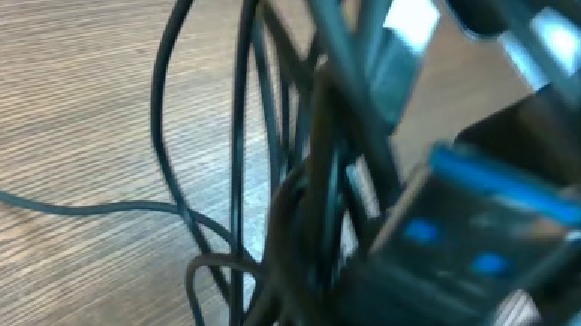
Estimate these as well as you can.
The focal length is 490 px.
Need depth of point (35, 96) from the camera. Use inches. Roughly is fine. about 9in
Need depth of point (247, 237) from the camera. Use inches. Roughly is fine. about 11in
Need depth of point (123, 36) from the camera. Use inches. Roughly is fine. about 11in
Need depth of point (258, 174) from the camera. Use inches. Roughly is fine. about 12in
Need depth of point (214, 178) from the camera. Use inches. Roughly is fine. about 11in
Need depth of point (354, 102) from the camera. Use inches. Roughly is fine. about 3in
